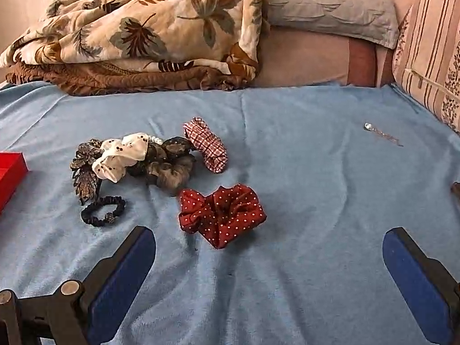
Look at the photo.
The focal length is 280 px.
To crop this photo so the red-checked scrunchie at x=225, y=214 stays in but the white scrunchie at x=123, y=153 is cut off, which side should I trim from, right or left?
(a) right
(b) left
(b)
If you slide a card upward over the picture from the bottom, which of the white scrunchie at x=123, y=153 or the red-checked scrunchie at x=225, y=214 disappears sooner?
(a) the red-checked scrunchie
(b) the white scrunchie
(a)
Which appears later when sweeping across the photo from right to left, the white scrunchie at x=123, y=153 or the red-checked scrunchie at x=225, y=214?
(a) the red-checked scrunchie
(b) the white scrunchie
(b)
